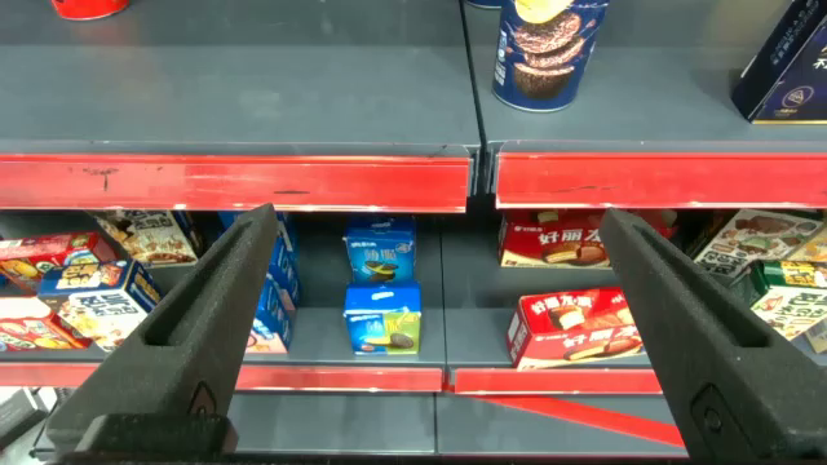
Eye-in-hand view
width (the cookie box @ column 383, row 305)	3.8 inches
